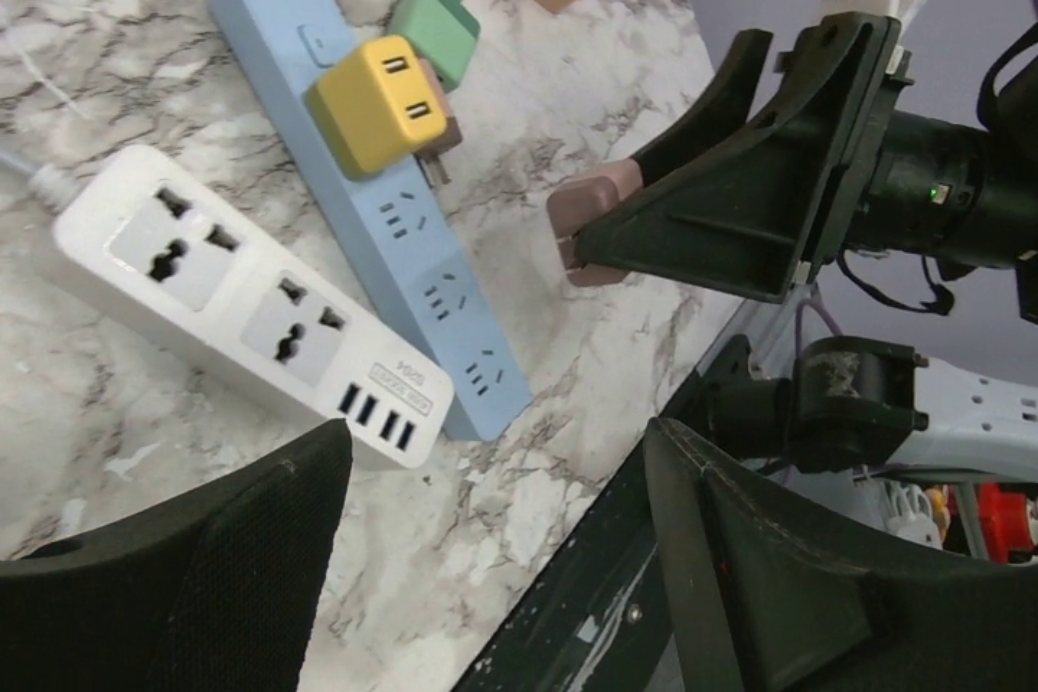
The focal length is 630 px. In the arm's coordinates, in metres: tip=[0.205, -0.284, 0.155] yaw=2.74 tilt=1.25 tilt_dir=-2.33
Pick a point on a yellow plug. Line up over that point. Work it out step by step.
Yellow plug: pixel (371, 101)
Spot straight below the gripper: (242, 456)
Error right in the image ≈ 0.006 m
Error up in the image ≈ 0.129 m
Image right, in the arm's axes = (cos(yaw), sin(yaw)) = (cos(2.74), sin(2.74)) = (-0.920, 0.391)
Image up, in the arm's axes = (-sin(yaw), cos(yaw)) = (-0.391, -0.920)
Move = error right × image right + error up × image up = 0.006 × (-0.920, 0.391) + 0.129 × (-0.391, -0.920) = (-0.056, -0.116) m
New position = tip + move = (0.205, -0.284) + (-0.056, -0.116) = (0.149, -0.400) m
Distance to move = √((-0.056)² + (-0.116)²) = 0.129 m
Lined up to begin with (within 0.02 m)? 0.129 ≥ 0.02, so no
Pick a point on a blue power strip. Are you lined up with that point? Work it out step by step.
Blue power strip: pixel (290, 36)
Spot straight below the gripper: (242, 456)
Error right in the image ≈ -0.011 m, after correcting for the viewing angle (in raw pixels, the point is right of the landing spot)
Error up in the image ≈ 0.168 m
Image right, in the arm's axes = (cos(yaw), sin(yaw)) = (cos(2.74), sin(2.74)) = (-0.920, 0.391)
Image up, in the arm's axes = (-sin(yaw), cos(yaw)) = (-0.391, -0.920)
Move = error right × image right + error up × image up = -0.011 × (-0.920, 0.391) + 0.168 × (-0.391, -0.920) = (-0.056, -0.159) m
New position = tip + move = (0.205, -0.284) + (-0.056, -0.159) = (0.149, -0.443) m
Distance to move = √((-0.056)² + (-0.159)²) = 0.169 m
Lined up (within 0.02 m)? 0.169 ≥ 0.02, so no
